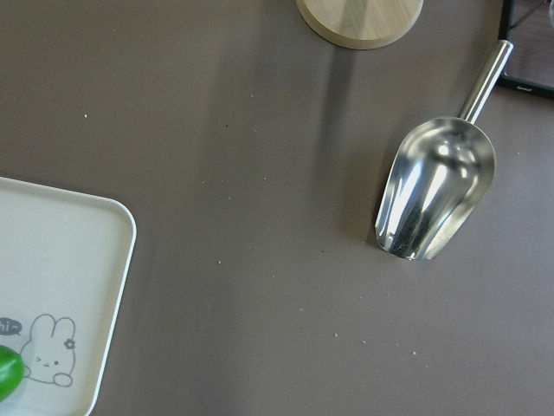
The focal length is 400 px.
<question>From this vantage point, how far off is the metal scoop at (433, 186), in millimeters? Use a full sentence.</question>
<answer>The distance between the lens and the metal scoop at (433, 186) is 402 millimetres.</answer>
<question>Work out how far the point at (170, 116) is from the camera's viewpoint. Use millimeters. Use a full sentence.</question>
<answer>From where the picture was taken, the point at (170, 116) is about 428 millimetres away.</answer>
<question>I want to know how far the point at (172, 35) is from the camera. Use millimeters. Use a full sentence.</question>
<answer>Measured from the camera, the point at (172, 35) is 443 millimetres away.</answer>
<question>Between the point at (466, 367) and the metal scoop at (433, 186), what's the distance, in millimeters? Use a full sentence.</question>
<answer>A straight line from the point at (466, 367) to the metal scoop at (433, 186) would be 184 millimetres long.</answer>
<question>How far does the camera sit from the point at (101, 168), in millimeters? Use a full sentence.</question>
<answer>The camera's distance to the point at (101, 168) comes out to 416 millimetres.</answer>
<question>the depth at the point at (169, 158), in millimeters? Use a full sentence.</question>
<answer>The point at (169, 158) is at a depth of 421 millimetres.</answer>
